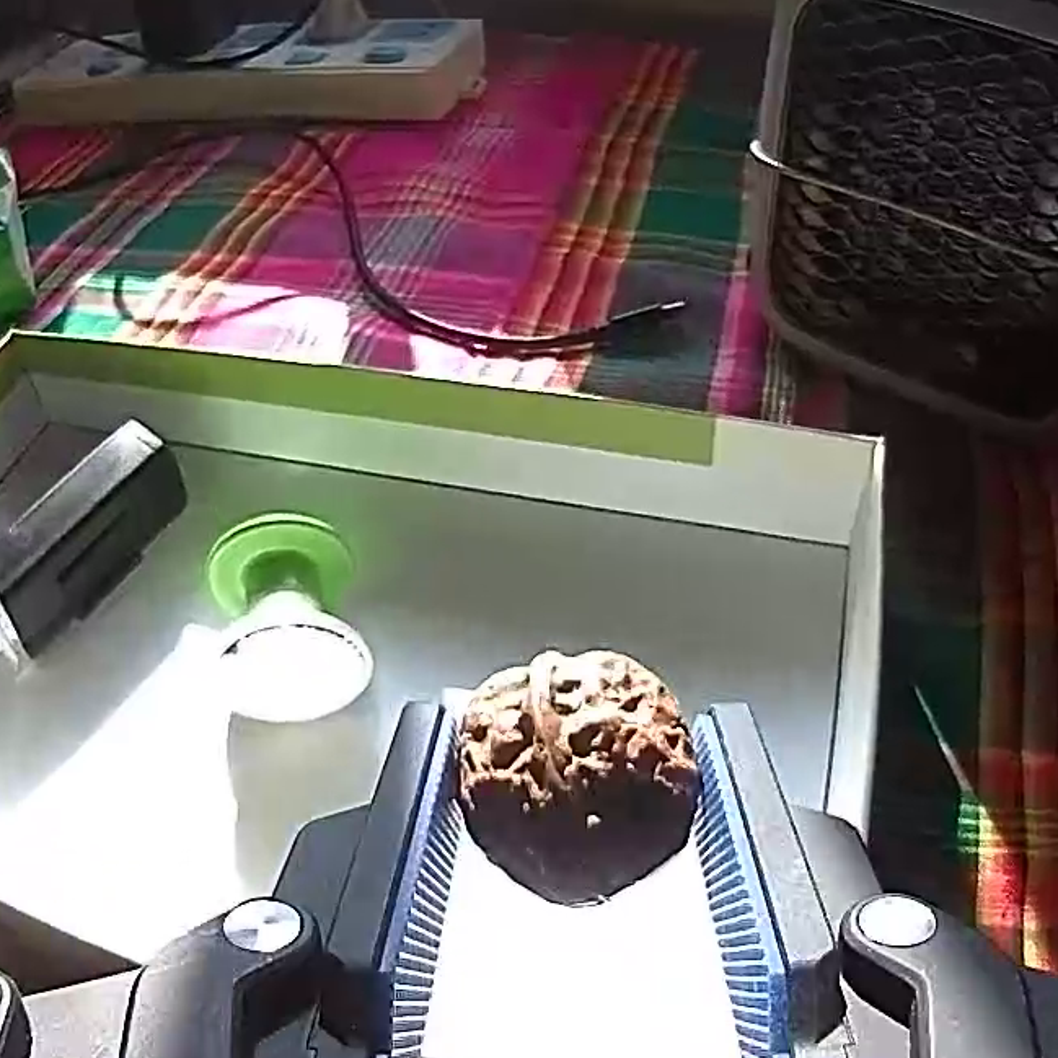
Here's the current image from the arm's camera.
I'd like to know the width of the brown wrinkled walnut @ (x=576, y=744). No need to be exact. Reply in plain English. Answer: The brown wrinkled walnut @ (x=576, y=744): about 3 cm.
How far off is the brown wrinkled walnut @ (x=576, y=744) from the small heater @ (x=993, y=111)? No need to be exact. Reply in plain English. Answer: My estimate is 18 cm.
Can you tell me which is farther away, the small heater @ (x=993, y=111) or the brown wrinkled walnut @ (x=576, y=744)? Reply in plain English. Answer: The more distant is the small heater.
